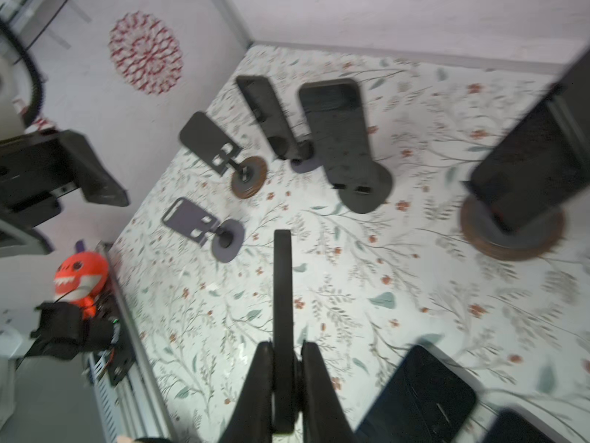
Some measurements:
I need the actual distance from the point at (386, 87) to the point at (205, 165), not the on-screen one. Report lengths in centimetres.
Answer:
43.8
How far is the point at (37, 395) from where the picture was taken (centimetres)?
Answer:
61.8
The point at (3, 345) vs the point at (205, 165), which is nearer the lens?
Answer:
point at (3, 345)
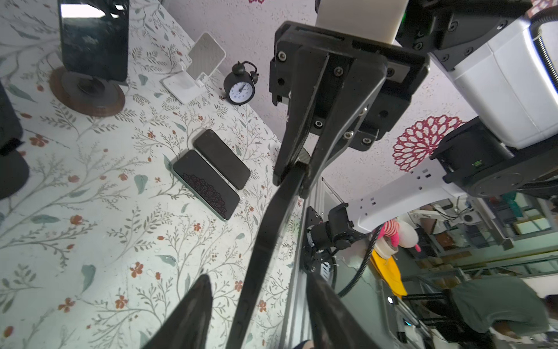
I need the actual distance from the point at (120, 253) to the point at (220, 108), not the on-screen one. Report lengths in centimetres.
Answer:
39.9
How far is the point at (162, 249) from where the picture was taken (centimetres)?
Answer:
29.5
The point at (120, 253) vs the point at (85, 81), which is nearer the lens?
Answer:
point at (120, 253)
